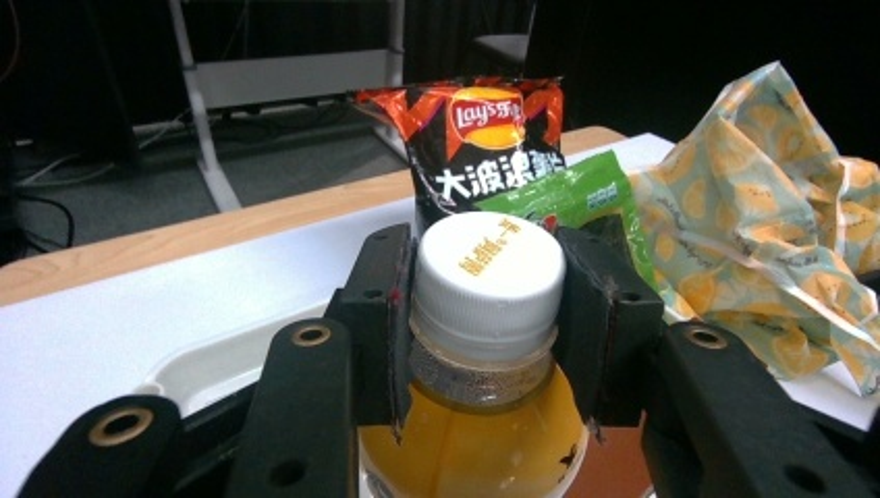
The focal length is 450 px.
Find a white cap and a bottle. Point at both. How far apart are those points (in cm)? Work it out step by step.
White cap: pixel (490, 262), depth: about 9.1 cm
Bottle: pixel (492, 434), depth: about 9.4 cm
Difference across the image: about 3.6 cm
Depth difference = 9.4 - 9.1 = 0.3 cm
Distance = sqrt(difference across the image^2 + depth difference^2) = sqrt(3.6^2 + 0.3^2) = 3.6 cm
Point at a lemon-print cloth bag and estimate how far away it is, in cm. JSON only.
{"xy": [758, 206], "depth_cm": 31.5}
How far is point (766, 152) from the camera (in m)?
0.441
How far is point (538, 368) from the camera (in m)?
0.095
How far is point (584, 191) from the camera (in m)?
0.288
